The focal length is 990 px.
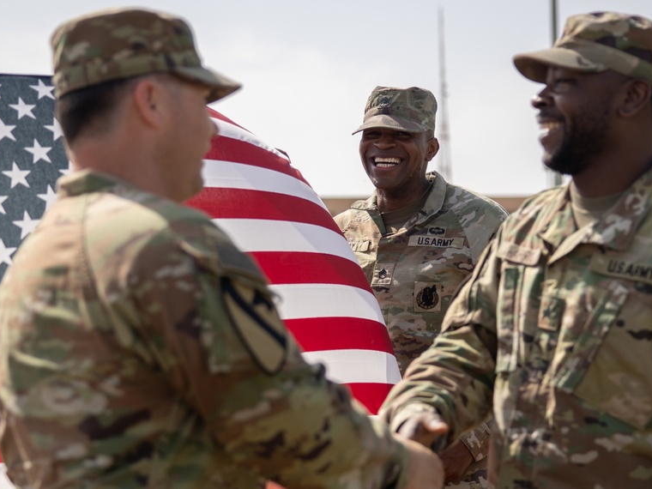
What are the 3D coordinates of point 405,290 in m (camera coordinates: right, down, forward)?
(0.41, 0.24, 5.13)

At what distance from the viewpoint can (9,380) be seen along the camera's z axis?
6.86 ft

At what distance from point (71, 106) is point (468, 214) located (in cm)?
325

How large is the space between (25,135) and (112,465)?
293 centimetres

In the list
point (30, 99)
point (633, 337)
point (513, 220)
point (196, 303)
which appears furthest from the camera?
point (30, 99)

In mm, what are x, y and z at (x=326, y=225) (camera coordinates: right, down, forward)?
(2, -100, 5126)

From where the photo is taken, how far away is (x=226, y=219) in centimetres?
482

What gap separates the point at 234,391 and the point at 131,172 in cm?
56

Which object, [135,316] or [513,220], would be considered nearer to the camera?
[135,316]

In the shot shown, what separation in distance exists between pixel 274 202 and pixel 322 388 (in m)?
2.88

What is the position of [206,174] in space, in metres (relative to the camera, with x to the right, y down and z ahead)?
(-0.59, -0.34, 4.87)

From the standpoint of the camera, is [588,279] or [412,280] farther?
[412,280]

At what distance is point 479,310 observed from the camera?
10.1 ft

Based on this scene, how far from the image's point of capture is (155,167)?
2.27 m

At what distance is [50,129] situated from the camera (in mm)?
4702

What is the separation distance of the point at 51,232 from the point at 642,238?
5.25 feet

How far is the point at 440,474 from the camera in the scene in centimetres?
254

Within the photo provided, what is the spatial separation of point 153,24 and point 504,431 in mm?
1538

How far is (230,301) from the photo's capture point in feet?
6.61

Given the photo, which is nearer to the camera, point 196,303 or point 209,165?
point 196,303

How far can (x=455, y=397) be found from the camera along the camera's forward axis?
3008 mm

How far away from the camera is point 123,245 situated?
2001 mm

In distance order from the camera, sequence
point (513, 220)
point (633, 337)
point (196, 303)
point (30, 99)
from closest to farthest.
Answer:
1. point (196, 303)
2. point (633, 337)
3. point (513, 220)
4. point (30, 99)
